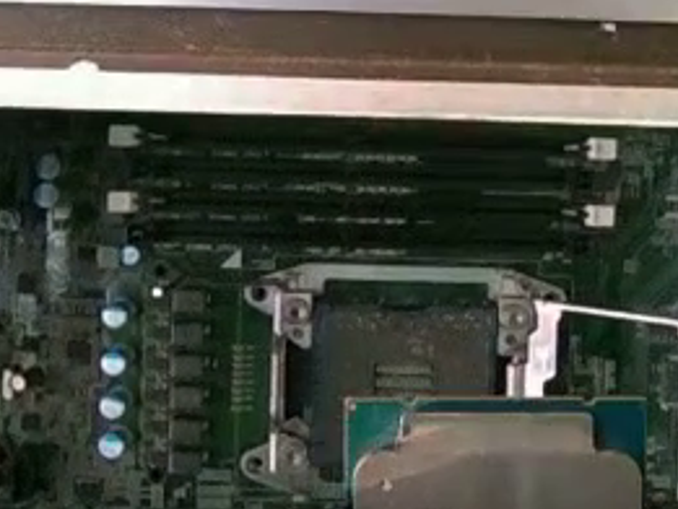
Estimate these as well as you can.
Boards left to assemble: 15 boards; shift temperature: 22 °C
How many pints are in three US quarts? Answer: Six pints
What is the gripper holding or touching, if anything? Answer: No gripper is visible, so it can't be told.
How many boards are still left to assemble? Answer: There are 15 boards left to assemble.
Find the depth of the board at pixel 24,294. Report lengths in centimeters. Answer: 34.4 centimeters
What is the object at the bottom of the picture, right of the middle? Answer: It is a computer processor with a metal lid on a green base.
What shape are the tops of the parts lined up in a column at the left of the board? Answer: Round
